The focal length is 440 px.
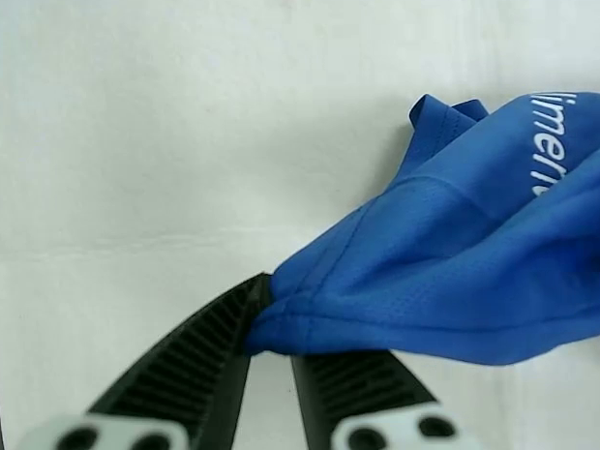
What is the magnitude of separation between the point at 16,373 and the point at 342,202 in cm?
32.1

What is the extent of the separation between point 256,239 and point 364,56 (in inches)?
5.23

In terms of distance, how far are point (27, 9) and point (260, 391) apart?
1.148 ft

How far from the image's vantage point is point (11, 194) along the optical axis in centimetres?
36.6

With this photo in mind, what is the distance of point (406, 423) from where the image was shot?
0.250 feet

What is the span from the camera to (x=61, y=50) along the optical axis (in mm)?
341

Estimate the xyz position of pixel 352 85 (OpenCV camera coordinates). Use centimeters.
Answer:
(3.2, -8.5, 26.7)

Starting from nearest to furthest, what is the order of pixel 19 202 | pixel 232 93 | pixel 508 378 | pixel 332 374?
pixel 332 374, pixel 508 378, pixel 232 93, pixel 19 202

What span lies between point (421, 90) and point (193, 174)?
16.0 cm

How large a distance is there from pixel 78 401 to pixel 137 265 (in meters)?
0.128

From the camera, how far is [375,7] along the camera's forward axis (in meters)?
0.260

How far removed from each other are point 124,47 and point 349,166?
19.2 cm

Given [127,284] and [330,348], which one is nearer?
[330,348]

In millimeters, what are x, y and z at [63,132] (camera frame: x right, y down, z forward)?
(-186, -73, 344)

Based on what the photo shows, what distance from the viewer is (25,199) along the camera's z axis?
0.361 meters

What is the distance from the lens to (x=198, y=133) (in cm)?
30.3

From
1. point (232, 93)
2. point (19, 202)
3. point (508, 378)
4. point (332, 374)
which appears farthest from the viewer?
point (19, 202)

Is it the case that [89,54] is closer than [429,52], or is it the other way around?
[429,52]

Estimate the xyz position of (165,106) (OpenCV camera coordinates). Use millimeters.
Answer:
(-95, -84, 311)

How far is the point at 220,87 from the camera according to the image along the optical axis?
0.296 m

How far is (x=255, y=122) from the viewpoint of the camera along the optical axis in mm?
289

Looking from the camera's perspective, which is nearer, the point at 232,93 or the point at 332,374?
the point at 332,374

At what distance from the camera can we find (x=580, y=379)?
0.233 metres
